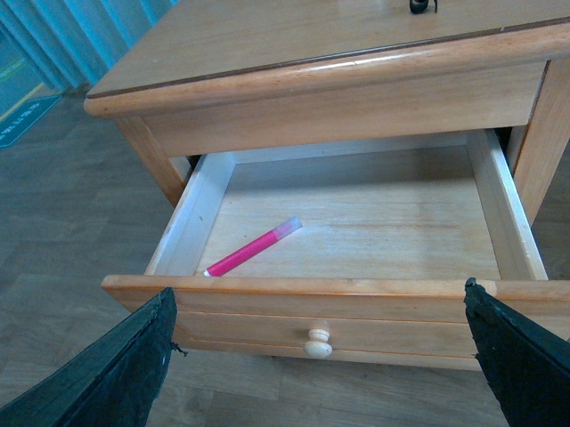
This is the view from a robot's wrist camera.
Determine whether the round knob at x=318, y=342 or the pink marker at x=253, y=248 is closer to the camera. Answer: The round knob.
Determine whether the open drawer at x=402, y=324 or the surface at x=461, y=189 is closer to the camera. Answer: The open drawer at x=402, y=324.
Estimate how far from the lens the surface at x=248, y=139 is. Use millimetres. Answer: About 379 mm.
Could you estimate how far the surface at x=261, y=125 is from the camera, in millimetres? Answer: About 361 mm.
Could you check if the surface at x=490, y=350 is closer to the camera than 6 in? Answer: Yes.
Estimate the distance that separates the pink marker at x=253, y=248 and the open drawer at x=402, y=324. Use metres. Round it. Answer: About 0.20 m.
